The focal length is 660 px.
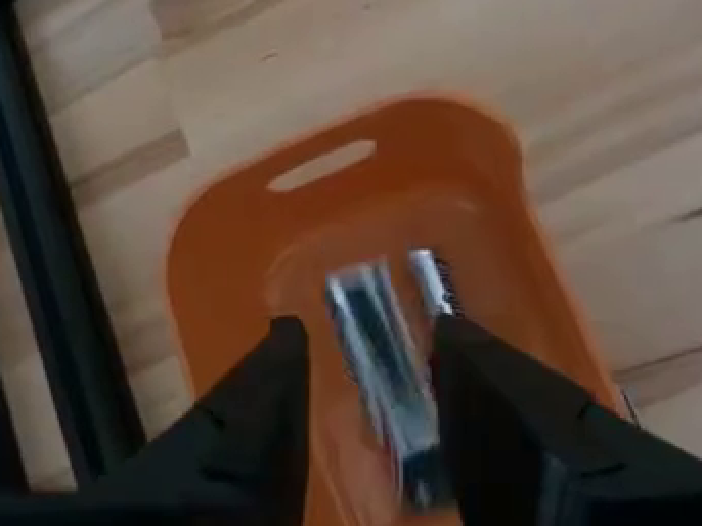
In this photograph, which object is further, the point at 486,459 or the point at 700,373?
the point at 700,373

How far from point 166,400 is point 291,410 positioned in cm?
18.0

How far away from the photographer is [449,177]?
8.69 inches

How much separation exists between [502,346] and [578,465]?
0.031m

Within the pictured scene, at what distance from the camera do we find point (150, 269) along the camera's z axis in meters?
0.252

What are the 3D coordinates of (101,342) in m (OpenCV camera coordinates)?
(-0.094, 0.030, 0.243)

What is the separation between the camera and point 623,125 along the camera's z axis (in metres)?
0.220

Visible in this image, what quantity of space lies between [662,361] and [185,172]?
177 millimetres

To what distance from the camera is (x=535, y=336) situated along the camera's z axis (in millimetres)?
217

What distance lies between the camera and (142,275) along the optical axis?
252 millimetres

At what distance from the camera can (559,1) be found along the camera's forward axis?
0.229 metres

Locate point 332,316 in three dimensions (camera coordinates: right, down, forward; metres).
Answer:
(-0.007, 0.018, 0.230)

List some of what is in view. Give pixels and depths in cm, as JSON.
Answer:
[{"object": "silvery battery", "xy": [379, 371], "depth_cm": 22.2}, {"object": "orange tray", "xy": [232, 271], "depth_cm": 21.8}]

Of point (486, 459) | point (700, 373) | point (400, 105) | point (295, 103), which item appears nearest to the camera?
point (486, 459)

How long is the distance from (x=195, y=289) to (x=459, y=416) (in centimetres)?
12.7

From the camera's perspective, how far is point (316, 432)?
0.228 metres

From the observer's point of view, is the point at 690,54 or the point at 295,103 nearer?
the point at 690,54

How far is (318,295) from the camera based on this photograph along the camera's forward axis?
0.766 ft
